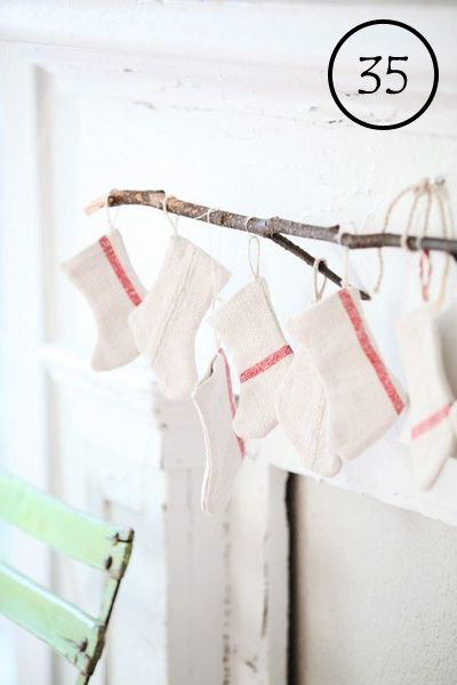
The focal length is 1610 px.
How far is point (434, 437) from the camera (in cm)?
115.5
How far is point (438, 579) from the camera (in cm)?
139.3
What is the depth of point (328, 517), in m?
1.49
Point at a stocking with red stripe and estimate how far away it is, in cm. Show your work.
Location: (349, 372)
Endpoints: (328, 297), (369, 445)
Size in pixels = sqrt((369 - 328)^2 + (445 - 297)^2) = 154 px
True size ≈ 11.5 cm
Depth = focal length * true size / size in pixels = 1610 * 11.5 / 154 = 120.2 cm
